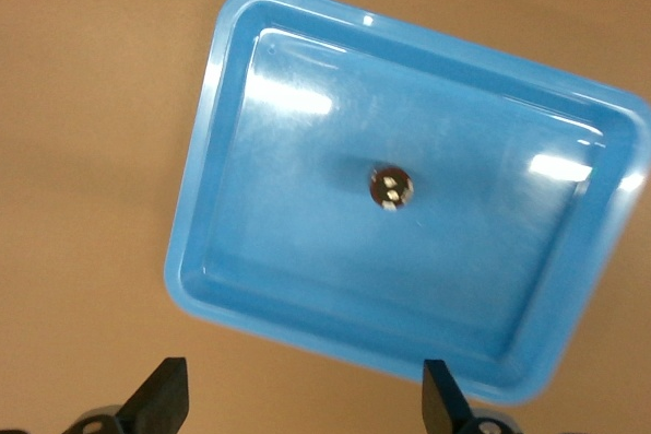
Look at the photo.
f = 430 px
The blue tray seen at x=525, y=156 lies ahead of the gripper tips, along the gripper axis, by 18.6 cm.
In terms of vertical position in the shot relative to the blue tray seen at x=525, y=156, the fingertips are further down.
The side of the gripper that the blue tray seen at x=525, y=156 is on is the right.
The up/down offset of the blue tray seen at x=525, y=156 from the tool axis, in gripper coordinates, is 10.1 cm up.
